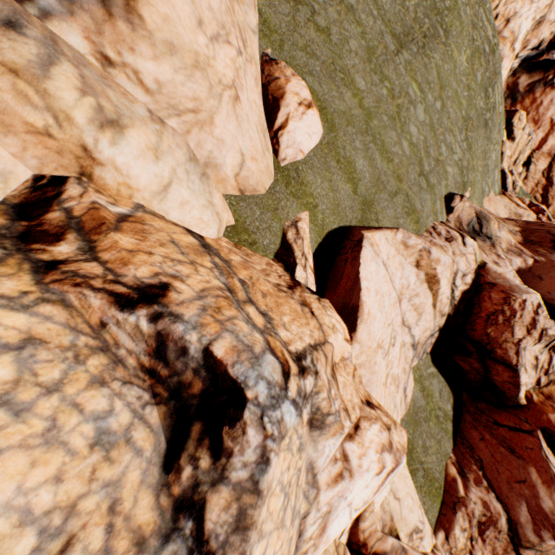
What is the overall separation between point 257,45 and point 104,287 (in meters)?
10.9

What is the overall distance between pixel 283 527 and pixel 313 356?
220cm

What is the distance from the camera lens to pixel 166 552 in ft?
7.52

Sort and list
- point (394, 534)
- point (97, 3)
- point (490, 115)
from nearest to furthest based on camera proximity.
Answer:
1. point (97, 3)
2. point (394, 534)
3. point (490, 115)

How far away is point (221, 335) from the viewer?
3270 mm

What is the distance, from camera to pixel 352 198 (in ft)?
35.1

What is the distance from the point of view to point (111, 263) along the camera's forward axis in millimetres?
3330

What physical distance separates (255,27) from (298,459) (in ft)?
42.4

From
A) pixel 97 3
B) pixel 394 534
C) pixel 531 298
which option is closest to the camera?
pixel 97 3

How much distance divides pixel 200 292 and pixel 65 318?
56.7 inches

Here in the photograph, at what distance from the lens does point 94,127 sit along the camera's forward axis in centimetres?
398

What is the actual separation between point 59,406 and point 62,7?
663 cm

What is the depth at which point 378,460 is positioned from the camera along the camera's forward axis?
193 inches

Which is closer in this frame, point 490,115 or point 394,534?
point 394,534

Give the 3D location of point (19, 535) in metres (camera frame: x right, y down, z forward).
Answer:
(-1.68, 1.68, 1.80)

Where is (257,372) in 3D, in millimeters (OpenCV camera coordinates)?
(-240, 1119, 3271)

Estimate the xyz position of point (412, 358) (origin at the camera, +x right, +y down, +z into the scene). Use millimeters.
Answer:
(6192, 3723, 12742)

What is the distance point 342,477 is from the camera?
14.1ft

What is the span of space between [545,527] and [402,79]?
21.0m

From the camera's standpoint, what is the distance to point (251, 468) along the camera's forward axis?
116 inches

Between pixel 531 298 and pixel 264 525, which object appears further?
pixel 531 298

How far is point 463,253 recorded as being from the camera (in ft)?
45.9

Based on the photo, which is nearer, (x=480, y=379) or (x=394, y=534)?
(x=394, y=534)
